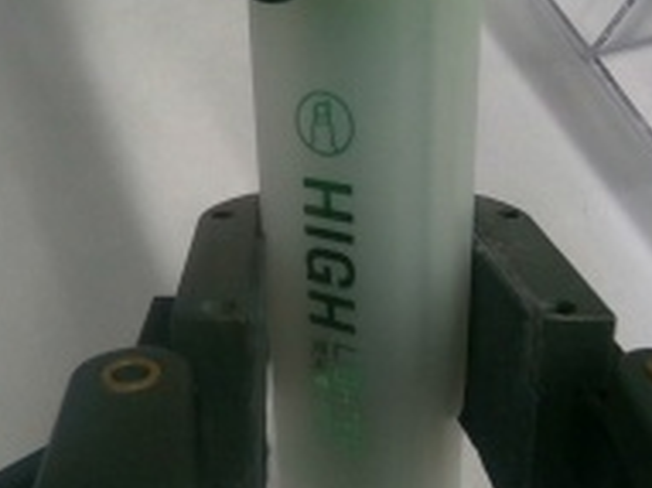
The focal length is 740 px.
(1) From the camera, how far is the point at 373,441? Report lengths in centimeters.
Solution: 8.5
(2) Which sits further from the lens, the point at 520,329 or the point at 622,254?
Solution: point at 622,254
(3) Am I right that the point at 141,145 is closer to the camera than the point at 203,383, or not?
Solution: No
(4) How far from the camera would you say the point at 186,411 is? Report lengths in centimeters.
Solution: 6.3
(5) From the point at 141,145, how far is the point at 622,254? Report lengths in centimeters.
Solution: 12.0
